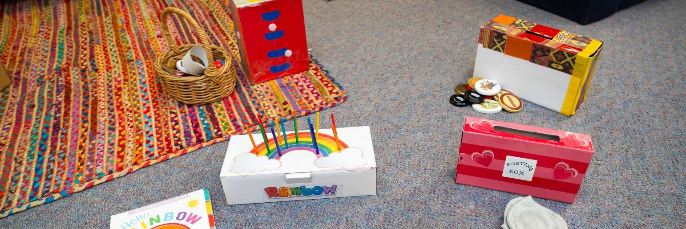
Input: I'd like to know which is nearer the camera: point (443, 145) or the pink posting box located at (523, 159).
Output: The pink posting box located at (523, 159).
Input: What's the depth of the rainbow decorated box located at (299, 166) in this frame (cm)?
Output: 125.2 cm.
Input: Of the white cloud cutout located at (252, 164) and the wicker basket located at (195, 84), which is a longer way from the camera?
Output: The wicker basket.
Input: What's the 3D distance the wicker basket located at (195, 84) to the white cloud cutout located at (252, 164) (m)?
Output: 0.428 m.
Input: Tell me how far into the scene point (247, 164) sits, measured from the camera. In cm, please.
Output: 126.9 cm.
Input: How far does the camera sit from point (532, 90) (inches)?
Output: 62.6 in.
